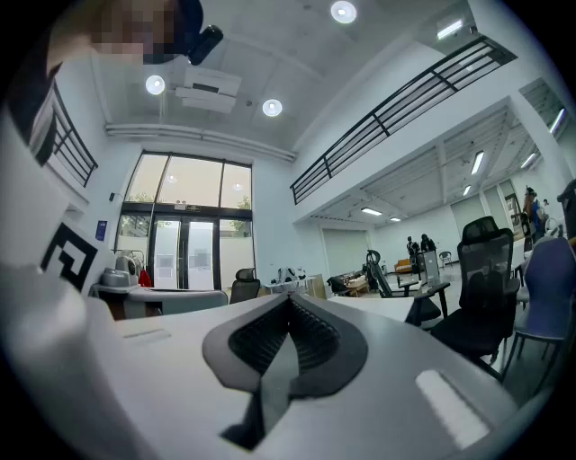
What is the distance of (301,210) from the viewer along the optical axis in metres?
3.609

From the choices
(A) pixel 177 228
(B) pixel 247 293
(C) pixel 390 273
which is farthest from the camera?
(C) pixel 390 273

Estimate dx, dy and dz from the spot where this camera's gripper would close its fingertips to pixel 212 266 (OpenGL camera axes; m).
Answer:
(-1.772, -0.845, -2.761)

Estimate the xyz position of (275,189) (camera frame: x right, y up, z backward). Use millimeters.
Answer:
(-408, 1197, -4069)

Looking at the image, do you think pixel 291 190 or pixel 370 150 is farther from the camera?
pixel 291 190

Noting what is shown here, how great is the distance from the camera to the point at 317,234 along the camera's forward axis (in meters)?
4.428

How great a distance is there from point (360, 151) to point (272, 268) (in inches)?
129.19

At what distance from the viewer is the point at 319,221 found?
4608 millimetres

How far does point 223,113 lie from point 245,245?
3.778 meters

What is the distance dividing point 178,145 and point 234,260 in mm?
3585

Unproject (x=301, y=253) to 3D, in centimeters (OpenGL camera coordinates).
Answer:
(37.2, -75.4, -389.7)

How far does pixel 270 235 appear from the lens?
11.702 feet

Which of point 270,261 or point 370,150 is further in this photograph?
point 270,261

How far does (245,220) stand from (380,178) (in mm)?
3396

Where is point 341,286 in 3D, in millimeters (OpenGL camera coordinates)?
(1486, -1655, -3545)

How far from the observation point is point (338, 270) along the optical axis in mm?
4469

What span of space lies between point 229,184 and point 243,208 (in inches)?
33.80

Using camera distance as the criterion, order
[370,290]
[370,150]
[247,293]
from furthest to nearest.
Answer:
[370,290] → [370,150] → [247,293]

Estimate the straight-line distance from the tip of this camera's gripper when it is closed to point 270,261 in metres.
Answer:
3.373

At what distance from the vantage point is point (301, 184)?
3.959 m

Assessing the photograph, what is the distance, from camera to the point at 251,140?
3.519 m

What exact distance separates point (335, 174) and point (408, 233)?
463.4 centimetres

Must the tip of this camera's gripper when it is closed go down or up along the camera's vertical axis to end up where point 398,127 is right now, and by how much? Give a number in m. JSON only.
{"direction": "up", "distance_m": 1.750}

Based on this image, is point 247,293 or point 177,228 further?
point 177,228

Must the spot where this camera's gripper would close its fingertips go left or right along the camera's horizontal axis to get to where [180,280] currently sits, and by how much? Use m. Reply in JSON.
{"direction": "left", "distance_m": 2.389}

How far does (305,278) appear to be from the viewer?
305.7 centimetres

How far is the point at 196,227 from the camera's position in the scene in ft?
9.617
